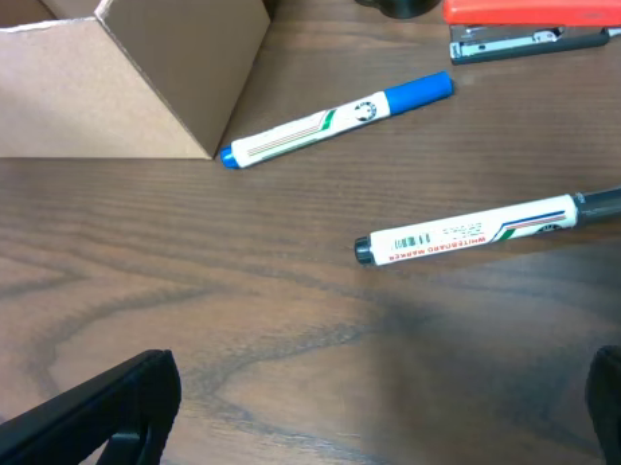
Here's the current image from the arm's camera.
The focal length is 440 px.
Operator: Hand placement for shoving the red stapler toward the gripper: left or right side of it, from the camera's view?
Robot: right
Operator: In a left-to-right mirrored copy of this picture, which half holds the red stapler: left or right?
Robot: left
